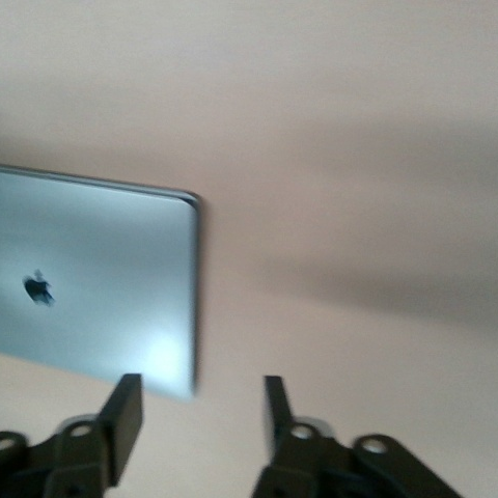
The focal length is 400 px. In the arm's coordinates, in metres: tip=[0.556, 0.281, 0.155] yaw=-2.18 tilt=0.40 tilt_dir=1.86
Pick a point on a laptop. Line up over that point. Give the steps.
Laptop: at (53, 281)
Spot straight below the gripper: (268, 243)
Error right in the image: about -0.194 m
Error up in the image: about -0.054 m
Image right, in the arm's axes = (cos(yaw), sin(yaw)) = (cos(-2.18), sin(-2.18)) = (-0.572, -0.820)
Image up, in the arm's axes = (-sin(yaw), cos(yaw)) = (0.820, -0.572)
Move = error right * image right + error up * image up = -0.194 * (-0.572, -0.820) + (-0.054) * (0.820, -0.572) = (0.067, 0.190) m
Goal = tip + move = (0.556, 0.281) + (0.067, 0.190) = (0.623, 0.471) m
Length of the move = sqrt(0.067^2 + 0.190^2) = 0.201 m
Lined up to begin with (within 0.02 m)? 0.201 >= 0.02, so no
